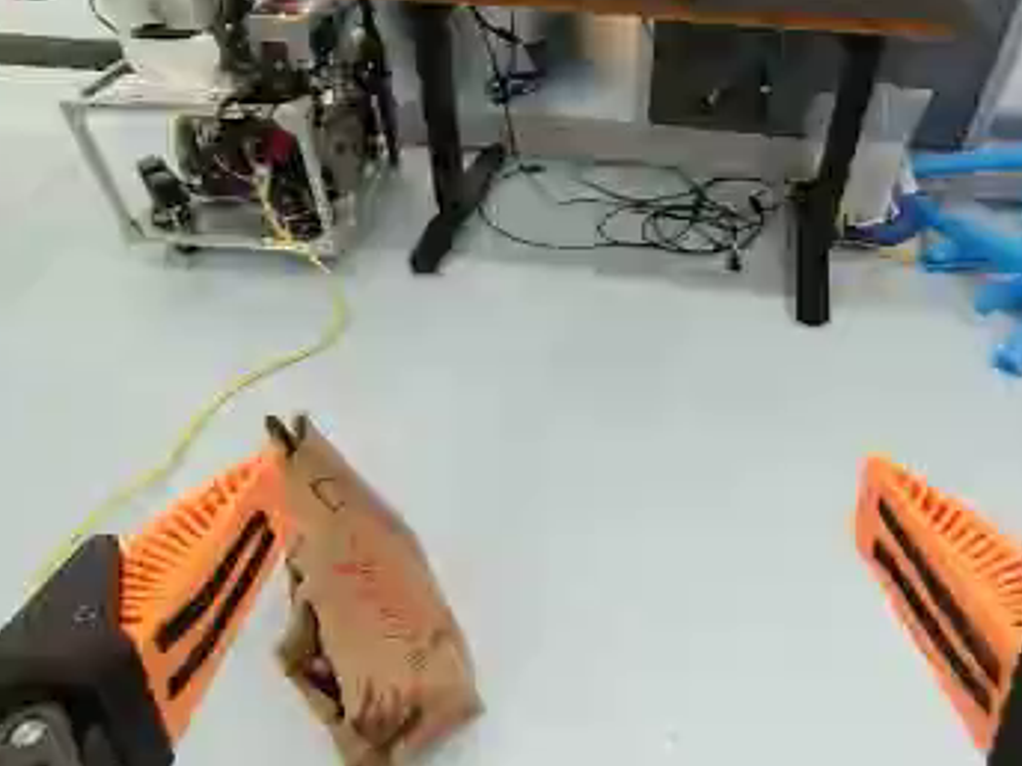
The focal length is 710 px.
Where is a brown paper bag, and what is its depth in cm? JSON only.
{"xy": [372, 645], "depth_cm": 74.0}
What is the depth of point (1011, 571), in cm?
13.5
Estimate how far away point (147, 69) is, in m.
1.388
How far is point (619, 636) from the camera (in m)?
1.022
